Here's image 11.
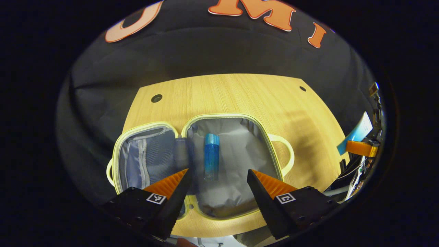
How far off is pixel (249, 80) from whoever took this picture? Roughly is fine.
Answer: 55 cm
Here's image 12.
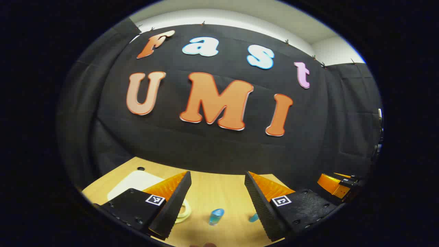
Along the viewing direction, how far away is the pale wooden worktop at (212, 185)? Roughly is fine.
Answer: 57 cm
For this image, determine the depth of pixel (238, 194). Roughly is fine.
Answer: 48 cm
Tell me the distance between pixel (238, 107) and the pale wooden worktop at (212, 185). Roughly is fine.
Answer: 54 cm
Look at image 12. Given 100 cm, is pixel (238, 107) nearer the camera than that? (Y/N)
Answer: Y
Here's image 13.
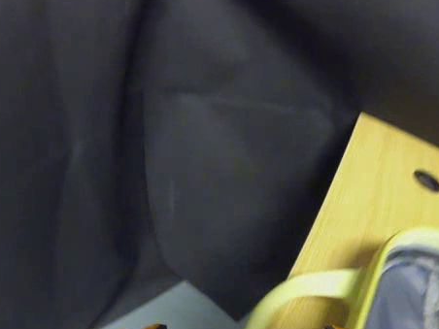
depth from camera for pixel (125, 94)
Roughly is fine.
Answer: 43 cm
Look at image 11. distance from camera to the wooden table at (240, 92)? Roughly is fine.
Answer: 48 cm
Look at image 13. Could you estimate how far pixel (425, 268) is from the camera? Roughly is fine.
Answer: 20 cm
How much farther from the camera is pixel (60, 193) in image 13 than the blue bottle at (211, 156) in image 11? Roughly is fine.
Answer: 12 cm
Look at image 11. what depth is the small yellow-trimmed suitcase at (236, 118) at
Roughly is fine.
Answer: 32 cm
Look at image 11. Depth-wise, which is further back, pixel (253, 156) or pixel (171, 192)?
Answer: Pixel (253, 156)
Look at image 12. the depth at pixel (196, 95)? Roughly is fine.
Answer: 54 cm
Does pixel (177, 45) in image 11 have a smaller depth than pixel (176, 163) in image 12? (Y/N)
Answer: Y
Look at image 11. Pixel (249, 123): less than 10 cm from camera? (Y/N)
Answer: N
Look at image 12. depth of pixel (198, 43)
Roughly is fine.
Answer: 52 cm
